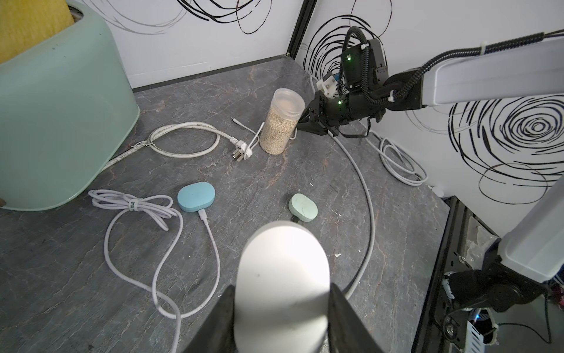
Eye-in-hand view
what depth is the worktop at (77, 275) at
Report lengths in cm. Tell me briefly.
Around 25.3 cm.
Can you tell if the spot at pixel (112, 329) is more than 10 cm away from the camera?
yes
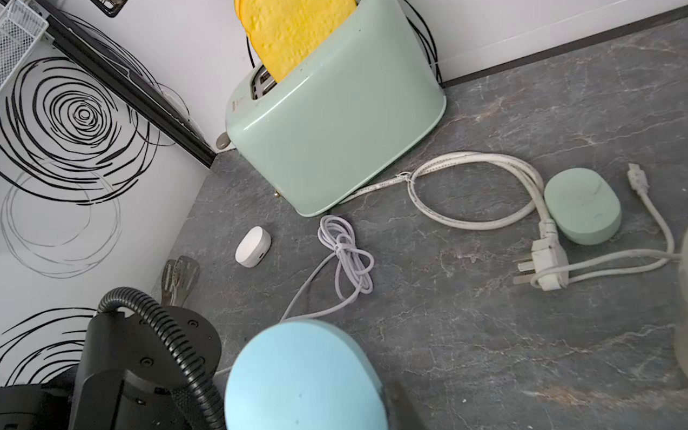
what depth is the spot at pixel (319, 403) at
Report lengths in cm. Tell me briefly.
Around 7.9 cm.
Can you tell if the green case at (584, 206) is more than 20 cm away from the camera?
yes
